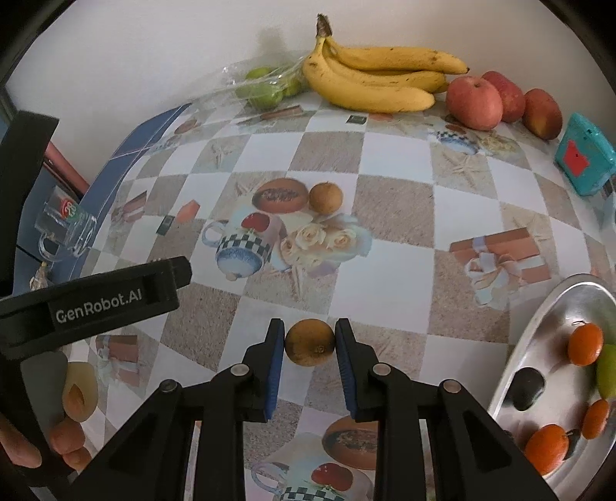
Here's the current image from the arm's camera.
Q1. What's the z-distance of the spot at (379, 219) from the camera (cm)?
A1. Roughly 17.2 cm from the viewpoint.

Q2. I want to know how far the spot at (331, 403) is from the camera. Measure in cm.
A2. The camera is 12.8 cm from the spot at (331, 403).

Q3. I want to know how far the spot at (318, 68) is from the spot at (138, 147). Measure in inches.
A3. ~16.1 in

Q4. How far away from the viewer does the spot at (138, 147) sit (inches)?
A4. It's roughly 14.6 in from the lens.

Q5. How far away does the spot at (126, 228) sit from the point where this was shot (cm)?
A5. The spot at (126, 228) sits about 24.8 cm away.

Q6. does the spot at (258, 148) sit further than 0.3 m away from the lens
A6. No.

